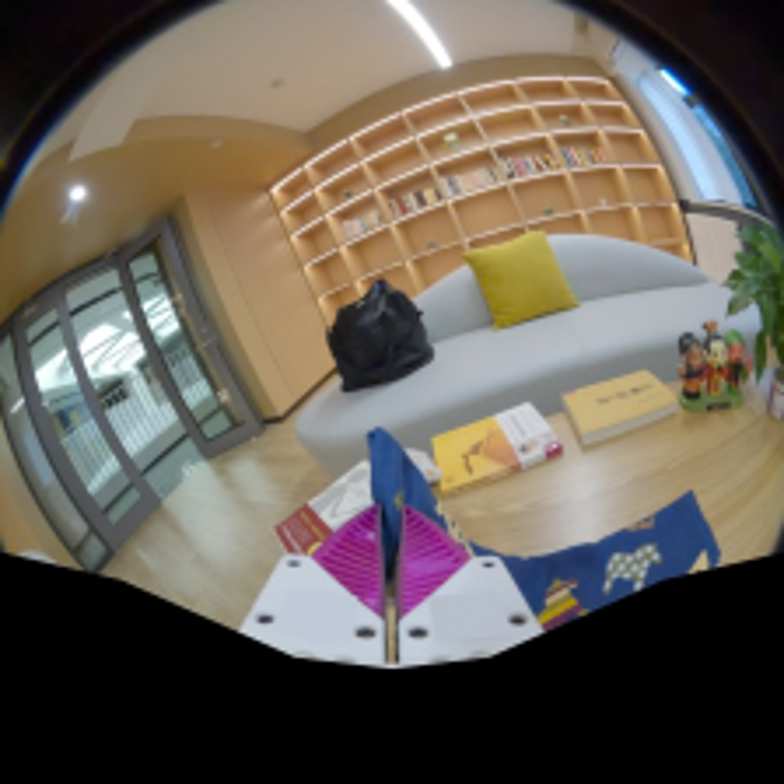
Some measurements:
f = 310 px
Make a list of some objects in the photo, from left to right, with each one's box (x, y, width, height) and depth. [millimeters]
gray sofa: [298, 234, 462, 242]; 954 mm
black bag: [326, 280, 108, 112]; 1063 mm
yellow book: [430, 402, 134, 92]; 470 mm
yellow pillow: [462, 231, 116, 98]; 1151 mm
yellow book: [564, 371, 115, 73]; 416 mm

